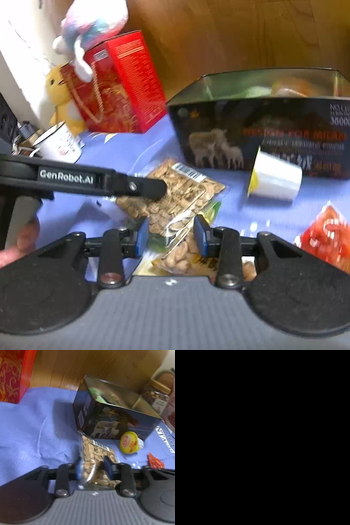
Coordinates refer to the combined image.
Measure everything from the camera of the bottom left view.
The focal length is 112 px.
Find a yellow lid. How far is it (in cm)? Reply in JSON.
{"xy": [130, 444], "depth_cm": 22.3}
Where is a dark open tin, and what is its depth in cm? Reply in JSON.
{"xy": [114, 419], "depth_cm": 21.0}
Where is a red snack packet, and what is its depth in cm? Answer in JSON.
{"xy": [155, 462], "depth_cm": 23.6}
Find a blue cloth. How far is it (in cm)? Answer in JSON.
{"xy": [17, 434], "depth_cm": 15.7}
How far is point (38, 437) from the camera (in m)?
0.173
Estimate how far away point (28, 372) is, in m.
0.206
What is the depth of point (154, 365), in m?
0.331
